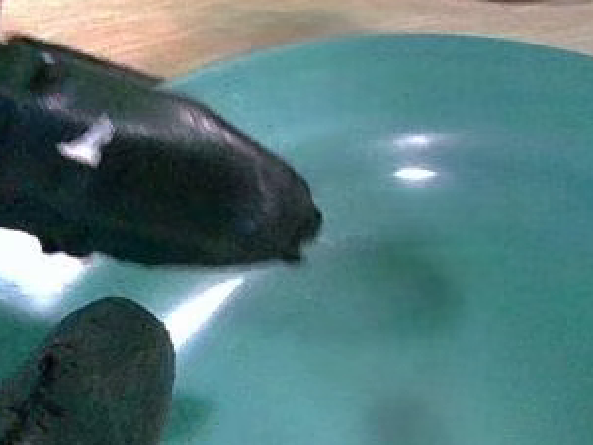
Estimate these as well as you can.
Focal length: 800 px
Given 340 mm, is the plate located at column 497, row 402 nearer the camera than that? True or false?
True.

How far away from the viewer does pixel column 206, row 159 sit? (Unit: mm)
I'd estimate 116 mm.

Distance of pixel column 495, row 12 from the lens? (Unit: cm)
Looks like 27.4 cm.

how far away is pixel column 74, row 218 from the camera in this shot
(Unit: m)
Somewhere near 0.114 m.

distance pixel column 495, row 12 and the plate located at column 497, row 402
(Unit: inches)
Straight line: 6.3 in.

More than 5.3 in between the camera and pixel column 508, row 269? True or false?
True.

